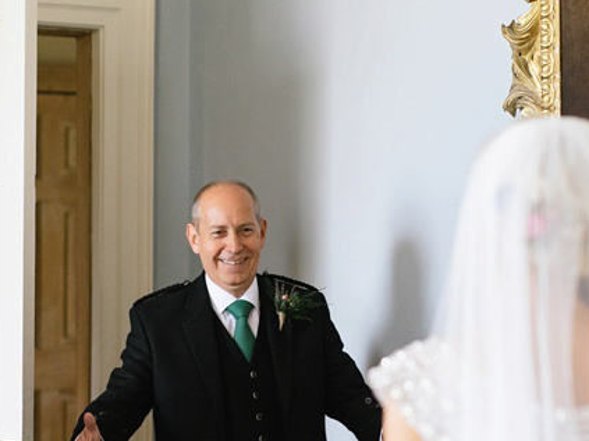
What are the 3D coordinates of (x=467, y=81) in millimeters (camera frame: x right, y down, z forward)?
(434, -350, 3720)

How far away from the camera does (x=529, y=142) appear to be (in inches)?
69.7

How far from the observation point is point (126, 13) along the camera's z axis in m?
5.03

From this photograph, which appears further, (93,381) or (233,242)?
(93,381)

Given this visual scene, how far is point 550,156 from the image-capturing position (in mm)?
1762

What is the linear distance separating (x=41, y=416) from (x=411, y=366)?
525 centimetres

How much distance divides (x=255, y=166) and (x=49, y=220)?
2.45m

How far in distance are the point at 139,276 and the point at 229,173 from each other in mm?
480

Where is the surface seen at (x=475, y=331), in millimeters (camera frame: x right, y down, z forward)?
(221, 136, 1796)

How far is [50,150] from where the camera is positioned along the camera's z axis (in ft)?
23.0

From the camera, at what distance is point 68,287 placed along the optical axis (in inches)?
276

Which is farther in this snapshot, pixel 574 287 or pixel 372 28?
pixel 372 28

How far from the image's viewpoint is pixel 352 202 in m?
4.20

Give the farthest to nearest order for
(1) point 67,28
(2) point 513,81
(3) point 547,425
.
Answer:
(1) point 67,28
(2) point 513,81
(3) point 547,425

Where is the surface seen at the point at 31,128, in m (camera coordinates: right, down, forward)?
(-0.71, -0.25, 3.92)

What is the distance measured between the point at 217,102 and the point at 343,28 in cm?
80

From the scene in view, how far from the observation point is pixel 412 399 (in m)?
1.83

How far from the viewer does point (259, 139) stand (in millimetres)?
4702

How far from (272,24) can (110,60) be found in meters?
0.66

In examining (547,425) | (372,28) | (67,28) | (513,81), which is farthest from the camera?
(67,28)

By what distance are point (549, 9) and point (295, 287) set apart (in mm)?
1000

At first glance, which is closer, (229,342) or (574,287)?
(574,287)

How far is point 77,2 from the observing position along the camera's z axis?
16.2 feet
